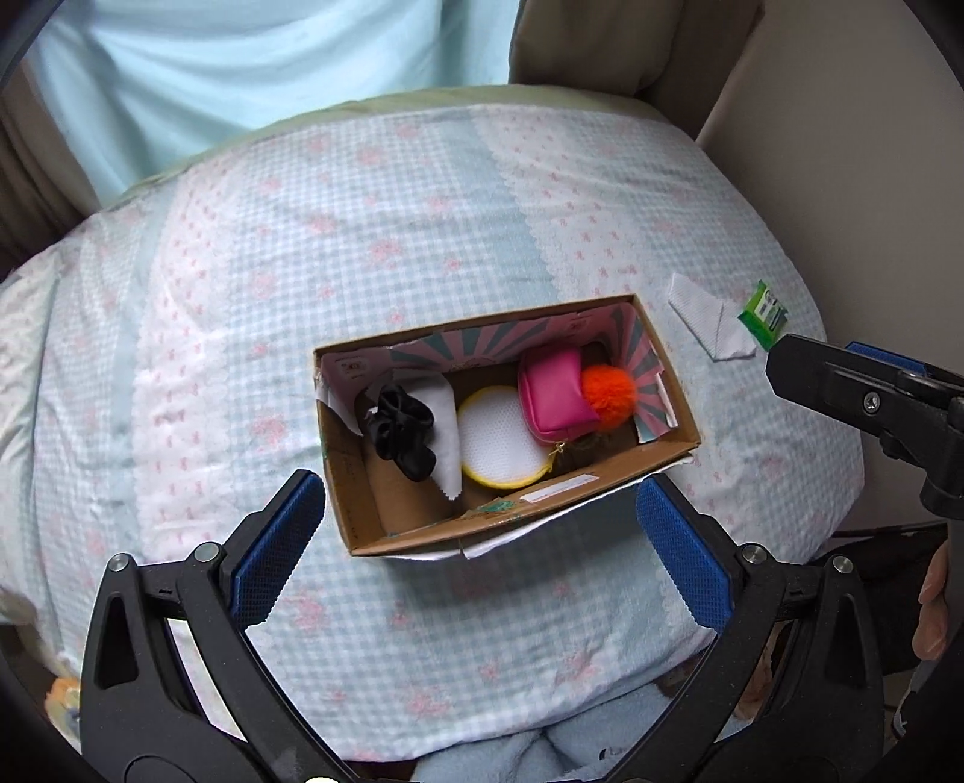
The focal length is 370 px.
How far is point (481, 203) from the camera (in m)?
0.499
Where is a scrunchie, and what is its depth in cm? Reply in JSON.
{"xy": [399, 427], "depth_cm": 29.7}
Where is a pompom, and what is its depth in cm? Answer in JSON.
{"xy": [607, 387], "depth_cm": 35.7}
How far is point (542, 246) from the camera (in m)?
0.483
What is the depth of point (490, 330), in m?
0.339
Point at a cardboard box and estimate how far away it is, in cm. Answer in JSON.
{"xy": [386, 515], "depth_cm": 33.6}
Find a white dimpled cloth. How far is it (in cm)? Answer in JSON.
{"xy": [503, 455], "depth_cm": 35.6}
